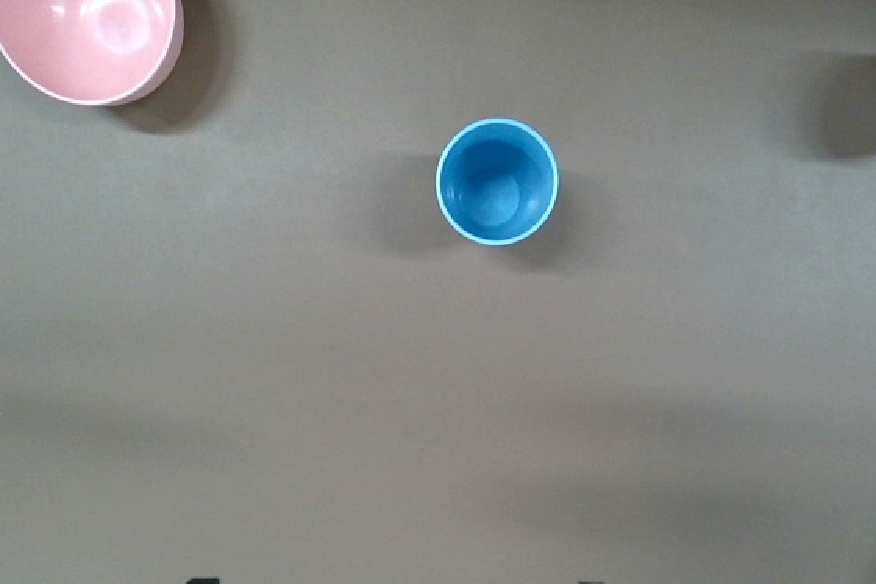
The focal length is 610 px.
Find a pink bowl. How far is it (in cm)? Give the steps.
Pixel: (83, 44)
Edge pixels: (2, 53), (178, 53)
Apparent size = 178 - 2 = 176 px
Actual size ≈ 12.1 cm
Depth = focal length · actual size / apparent size = 610 · 12.1 / 176 = 41.9 cm
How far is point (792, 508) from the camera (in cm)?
53.7
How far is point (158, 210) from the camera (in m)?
0.498
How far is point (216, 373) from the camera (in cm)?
52.5
